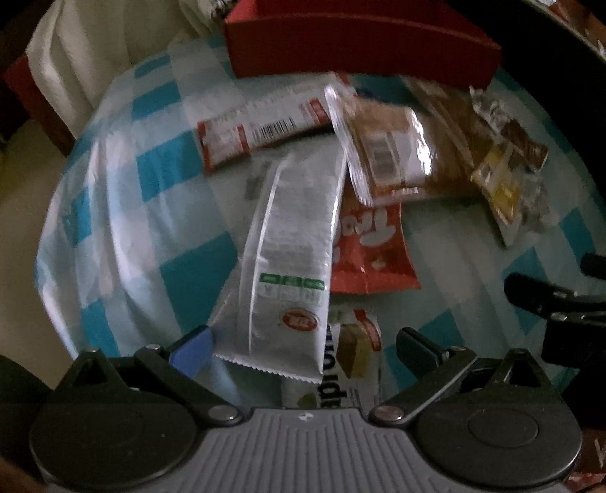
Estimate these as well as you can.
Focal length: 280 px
- depth of the blue-and-white checked cloth at pixel [125, 212]: 185 millimetres.
- spatial distance the long silver packet at pixel [291, 261] to the blue-and-white checked cloth at pixel [125, 212]: 144 millimetres.
- the long silver packet at pixel [291, 261] depth value: 137 millimetres.
- measured distance the red-and-white bar at pixel [261, 126] to the spot at [479, 347]: 220 millimetres.
- d(the spot at [410, 190], the red packet at pixel [373, 250]): 47 millimetres.
- closest to lens, the red-and-white bar at pixel [261, 126] or the spot at [500, 217]: The spot at [500, 217].
